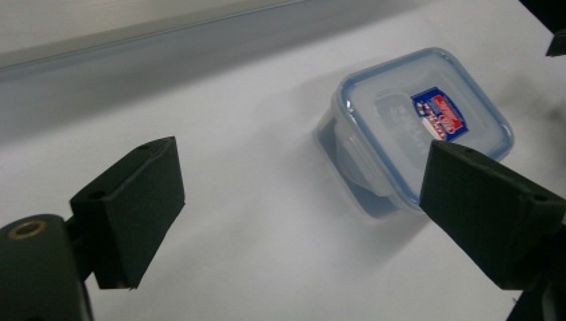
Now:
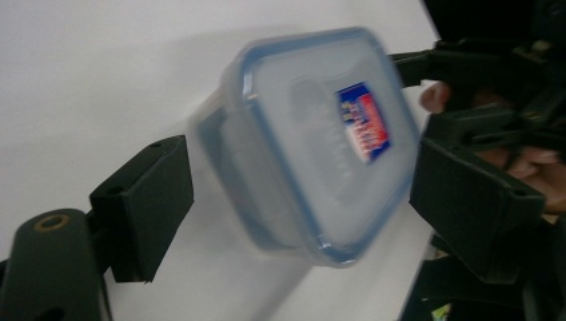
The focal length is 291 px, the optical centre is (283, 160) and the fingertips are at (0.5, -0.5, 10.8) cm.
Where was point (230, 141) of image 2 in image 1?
[340, 136]
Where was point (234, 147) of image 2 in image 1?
[342, 138]
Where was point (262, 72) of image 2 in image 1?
[355, 93]
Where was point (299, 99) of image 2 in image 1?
[383, 105]
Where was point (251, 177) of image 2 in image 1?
[356, 156]
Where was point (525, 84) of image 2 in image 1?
out of view
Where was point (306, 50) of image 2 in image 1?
[385, 73]
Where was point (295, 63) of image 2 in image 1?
[378, 83]
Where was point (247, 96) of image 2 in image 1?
[348, 109]
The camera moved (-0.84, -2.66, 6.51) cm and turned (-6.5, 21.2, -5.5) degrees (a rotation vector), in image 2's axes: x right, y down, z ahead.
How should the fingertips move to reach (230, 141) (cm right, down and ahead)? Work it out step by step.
Same point in image 1: (340, 136)
Lens distortion: small
Corrected for the turn = (340, 136) rotated by (6.5, -21.2, 5.5) degrees = (235, 103)
Disparity in y = 103 - 141 = -38 px
Pixels from centre = 103 - 160 = -57 px
Depth = (focal length * move down - pixels from centre * move ahead) / disparity = (291 * (-2.66) - (-57) * 6.51) / (-38) = (-774.06 - (-371.07)) / (-38) = -402.99 / (-38) = 10.6 cm
Right of the camera = (x - centre x) * depth / focal length = (230 - 283) * 10.6 / 291 = -1.9 cm
Down from the camera = (y - centre y) * depth / focal length = (141 - 160) * 10.6 / 291 = -0.7 cm
Offset = (right, down, depth) - fingertips = (-1.9, -0.7, 10.6) - (0.5, -0.5, 10.8) = (-2.4, -0.2, -0.2) cm
Is that point where the fingertips would close? maybe
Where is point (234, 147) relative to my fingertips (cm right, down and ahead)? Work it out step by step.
Same point in image 1: (342, 138)
Lens distortion: small
Corrected for the turn = (342, 138) rotated by (6.5, -21.2, 5.5) degrees = (237, 105)
Disparity in y = 105 - 147 = -42 px
Pixels from centre = 105 - 160 = -55 px
Depth = (focal length * move down - pixels from centre * move ahead) / disparity = (291 * (-2.66) - (-55) * 6.51) / (-42) = (-774.06 - (-358.05)) / (-42) = -416.01 / (-42) = 9.9 cm
Right of the camera = (x - centre x) * depth / focal length = (234 - 283) * 9.9 / 291 = -1.7 cm
Down from the camera = (y - centre y) * depth / focal length = (147 - 160) * 9.9 / 291 = -0.4 cm
Offset = (right, down, depth) - fingertips = (-1.7, -0.4, 9.9) - (0.5, -0.5, 10.8) = (-2.2, 0.1, -0.9) cm
Is that point where the fingertips would close? maybe
